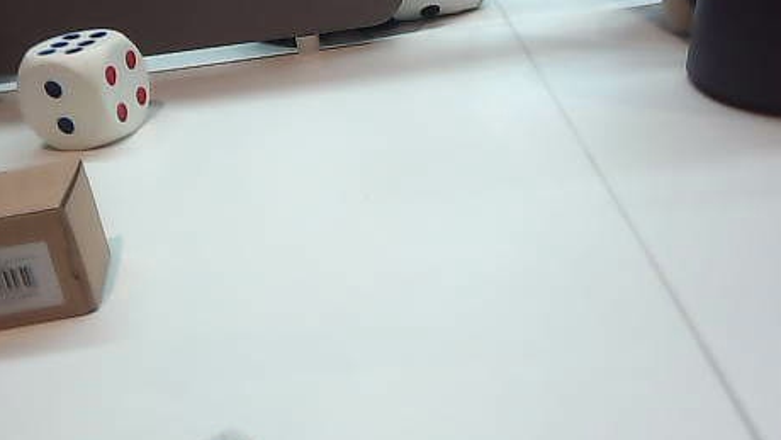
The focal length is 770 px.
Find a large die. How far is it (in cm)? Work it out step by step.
Pixel: (82, 80)
Opposite edges: (19, 103), (147, 75)
Size in pixels = √((147 - 19)² + (103 - 75)²) = 131 px
Physical size ≈ 10.7 cm
Distance = focal length × physical size / size in pixels = 770 × 10.7 / 131 = 62.9 cm
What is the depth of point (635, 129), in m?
0.53
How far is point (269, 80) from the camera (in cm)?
73.3
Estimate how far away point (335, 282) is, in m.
0.42
